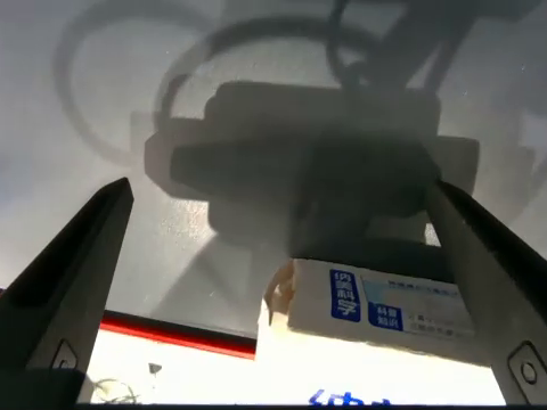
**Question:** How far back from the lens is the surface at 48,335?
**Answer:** about 6.9 centimeters

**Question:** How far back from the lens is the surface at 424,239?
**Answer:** about 15.0 centimeters

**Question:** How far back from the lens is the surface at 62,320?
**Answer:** about 7.5 centimeters

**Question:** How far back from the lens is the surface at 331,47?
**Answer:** about 12.6 centimeters

